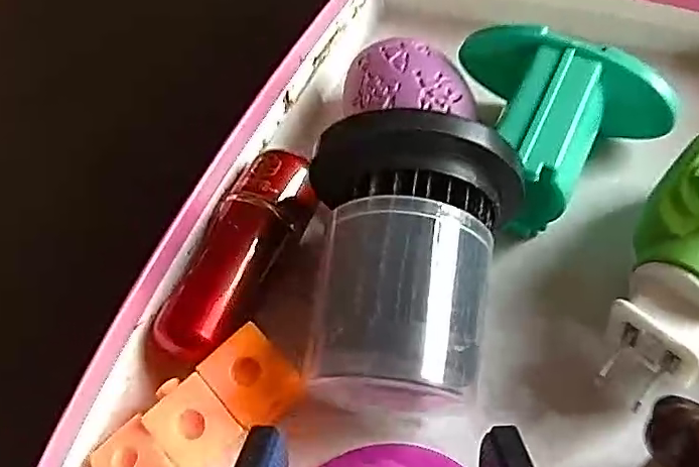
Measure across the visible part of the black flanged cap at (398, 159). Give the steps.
Real span ≈ 5.2 cm
Edge pixels: (315, 153), (521, 170)
Span in the image = √((521 - 315)² + (170 - 153)²) = 207 px
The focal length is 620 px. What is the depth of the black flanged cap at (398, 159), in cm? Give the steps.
Distance from the camera = focal length × real span / span in the image = 620 × 5.2 / 207 = 15.6 cm
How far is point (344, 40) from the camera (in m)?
0.240
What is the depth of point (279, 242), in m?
0.181
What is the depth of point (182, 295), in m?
0.171
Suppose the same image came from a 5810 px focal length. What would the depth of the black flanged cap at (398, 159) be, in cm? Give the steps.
Distance from the camera = focal length × real span / span in the image = 5810 × 5.2 / 207 = 146.0 cm
